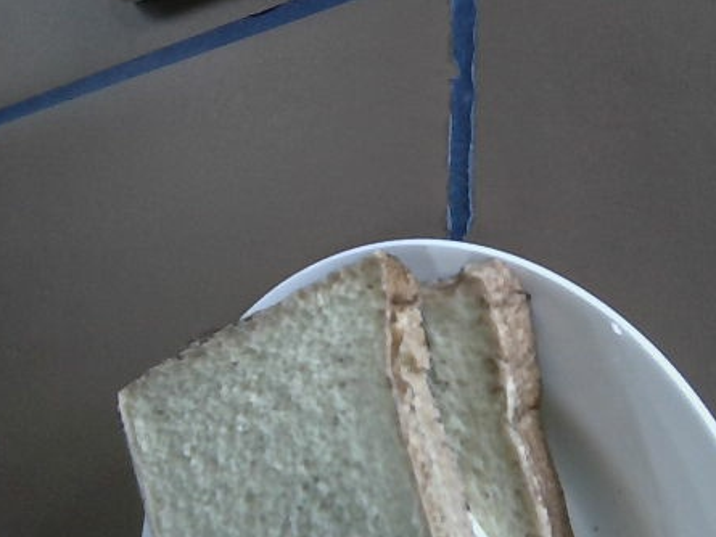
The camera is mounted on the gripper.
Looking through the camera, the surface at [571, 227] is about twenty-two centimetres away.
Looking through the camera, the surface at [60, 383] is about thirty-six centimetres away.
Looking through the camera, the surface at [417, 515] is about sixteen centimetres away.
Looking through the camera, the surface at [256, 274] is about thirty centimetres away.
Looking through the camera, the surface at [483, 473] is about seventeen centimetres away.
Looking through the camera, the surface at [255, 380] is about eighteen centimetres away.
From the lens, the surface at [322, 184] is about twenty-nine centimetres away.
